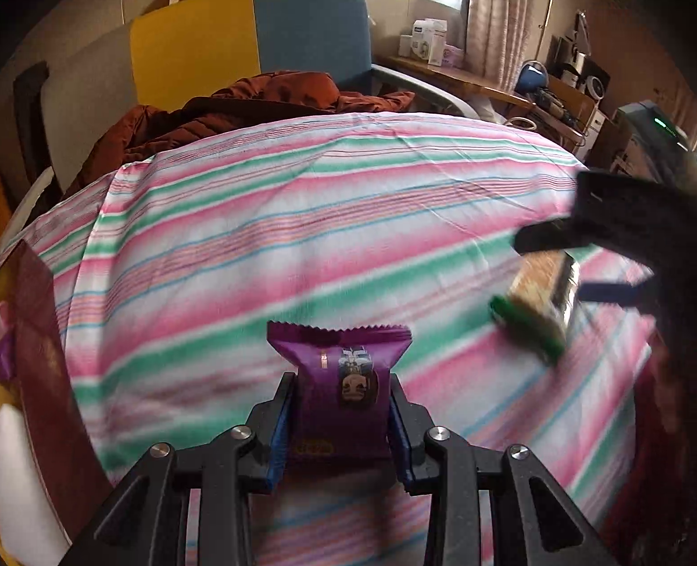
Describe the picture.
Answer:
A black gripper holds a purple packet over a table with a striped cloth, while another gripper at the right holds a green-edged packet, with a chair and a rust-brown garment behind.
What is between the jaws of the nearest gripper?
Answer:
A shiny purple snack packet is between the jaws of the nearest gripper.
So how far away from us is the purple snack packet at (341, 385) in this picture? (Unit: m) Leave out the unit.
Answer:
0.083
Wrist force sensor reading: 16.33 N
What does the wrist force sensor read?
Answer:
16.33 N
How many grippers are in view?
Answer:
Two grippers
